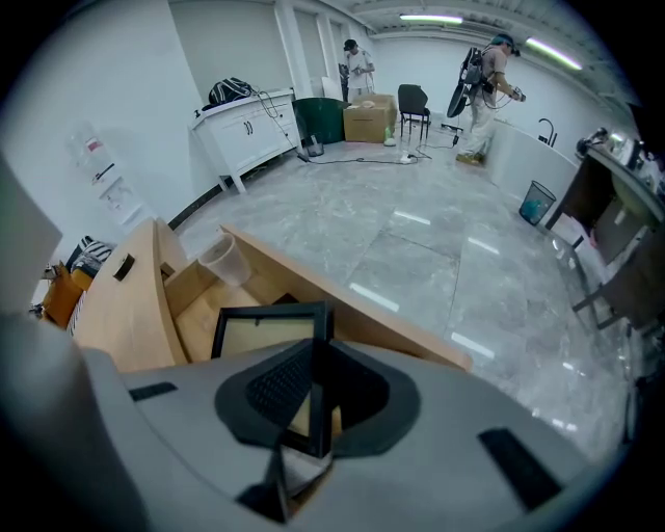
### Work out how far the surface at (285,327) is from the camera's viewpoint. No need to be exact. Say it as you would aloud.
Twelve centimetres.

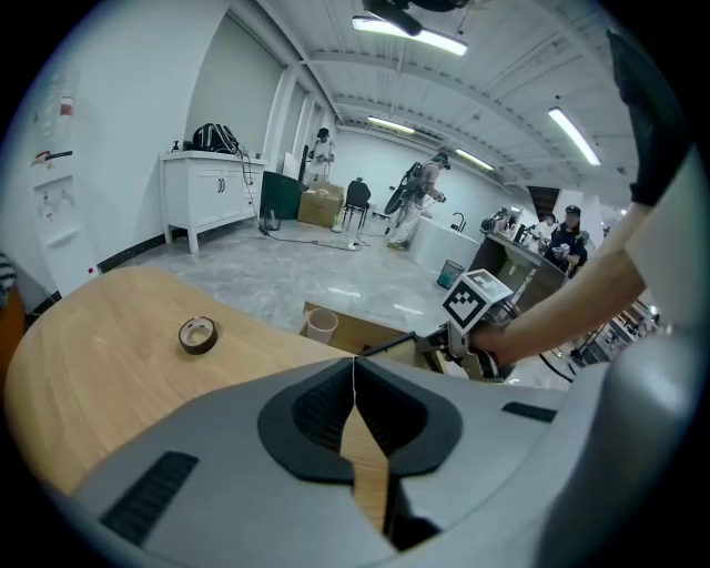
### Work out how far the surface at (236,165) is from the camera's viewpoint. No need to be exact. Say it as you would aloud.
One hundred nineteen centimetres.

